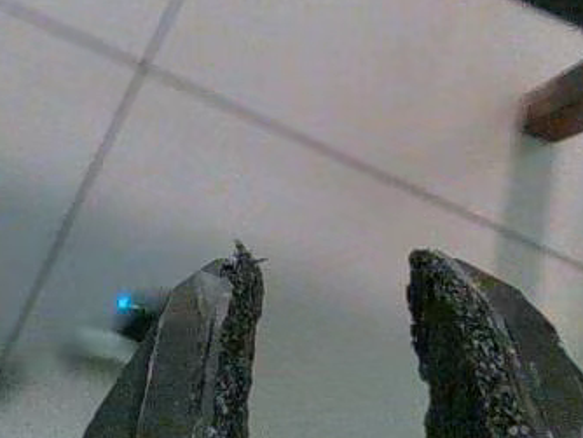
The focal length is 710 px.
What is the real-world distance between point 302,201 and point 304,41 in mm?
170

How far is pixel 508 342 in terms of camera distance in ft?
0.273

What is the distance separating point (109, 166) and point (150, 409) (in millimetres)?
663

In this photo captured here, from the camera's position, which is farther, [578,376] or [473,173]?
[473,173]

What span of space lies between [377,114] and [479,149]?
11.4cm

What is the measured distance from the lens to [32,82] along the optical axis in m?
0.712

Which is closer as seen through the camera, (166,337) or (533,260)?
(166,337)

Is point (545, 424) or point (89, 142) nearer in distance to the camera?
point (545, 424)

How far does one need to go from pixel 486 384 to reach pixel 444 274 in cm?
2.2

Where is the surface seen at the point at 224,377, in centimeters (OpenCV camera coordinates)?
(-0.8, 1.9, 8.3)

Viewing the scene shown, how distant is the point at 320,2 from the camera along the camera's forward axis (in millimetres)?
744

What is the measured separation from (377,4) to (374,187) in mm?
197

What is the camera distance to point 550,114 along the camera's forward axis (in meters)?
0.685

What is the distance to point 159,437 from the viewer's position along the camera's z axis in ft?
0.244

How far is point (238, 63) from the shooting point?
28.86 inches

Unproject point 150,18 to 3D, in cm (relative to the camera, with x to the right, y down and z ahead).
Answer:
(-14.7, -21.1, 72.9)

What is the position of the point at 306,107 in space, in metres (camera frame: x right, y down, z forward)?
(0.016, -0.118, 0.742)

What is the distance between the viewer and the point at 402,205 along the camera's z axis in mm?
741

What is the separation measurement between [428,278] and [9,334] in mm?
664

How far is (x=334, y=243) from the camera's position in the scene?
73.8cm

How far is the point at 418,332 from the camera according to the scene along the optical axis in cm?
9.9
